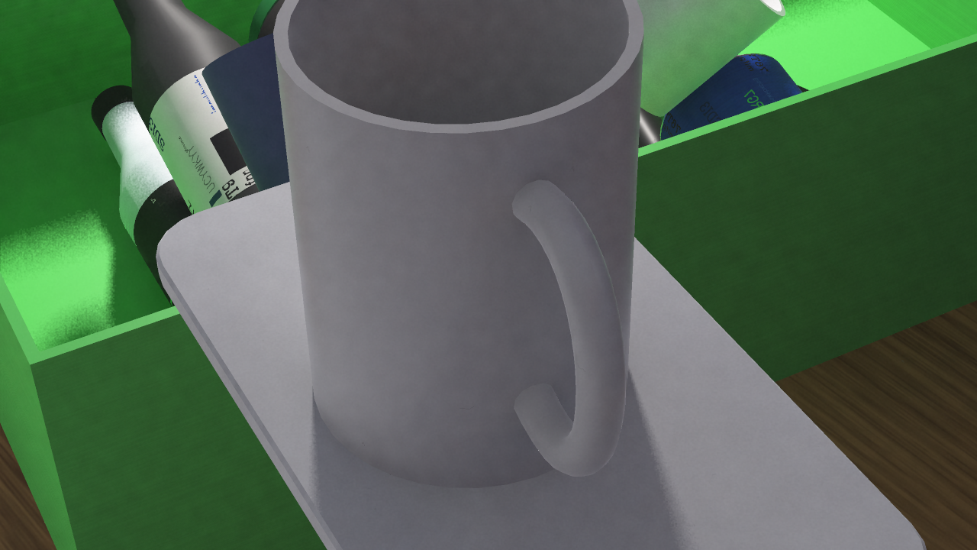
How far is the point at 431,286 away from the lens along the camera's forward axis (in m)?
0.372

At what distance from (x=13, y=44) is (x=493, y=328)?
71.3 centimetres

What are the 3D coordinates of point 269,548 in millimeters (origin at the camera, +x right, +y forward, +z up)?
(-95, 772, -119)

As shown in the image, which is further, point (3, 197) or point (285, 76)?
point (3, 197)

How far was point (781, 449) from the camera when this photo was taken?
16.49 inches

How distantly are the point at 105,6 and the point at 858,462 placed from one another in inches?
19.94

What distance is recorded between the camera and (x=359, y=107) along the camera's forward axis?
1.380ft

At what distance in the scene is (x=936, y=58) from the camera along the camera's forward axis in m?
0.794

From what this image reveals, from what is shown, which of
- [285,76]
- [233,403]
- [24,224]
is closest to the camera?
[285,76]

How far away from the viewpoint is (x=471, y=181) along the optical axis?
0.353 m

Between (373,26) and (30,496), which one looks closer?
(373,26)

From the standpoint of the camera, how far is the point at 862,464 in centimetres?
83.7

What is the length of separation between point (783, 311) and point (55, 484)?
0.349 m

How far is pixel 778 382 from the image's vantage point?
2.885 ft

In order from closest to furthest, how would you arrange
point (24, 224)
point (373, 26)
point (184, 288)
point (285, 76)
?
point (285, 76), point (373, 26), point (184, 288), point (24, 224)

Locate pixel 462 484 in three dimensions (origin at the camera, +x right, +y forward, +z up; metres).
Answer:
(-0.006, 0.411, -0.048)

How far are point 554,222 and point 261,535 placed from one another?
0.450 metres

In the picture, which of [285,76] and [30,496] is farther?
[30,496]

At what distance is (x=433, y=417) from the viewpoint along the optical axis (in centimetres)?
39.7

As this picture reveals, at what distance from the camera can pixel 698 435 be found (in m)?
0.423

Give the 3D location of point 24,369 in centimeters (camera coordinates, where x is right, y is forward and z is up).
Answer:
(-17.5, 67.3, -3.6)

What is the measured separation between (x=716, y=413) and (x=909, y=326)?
50.5cm

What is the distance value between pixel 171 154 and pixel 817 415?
0.333 m
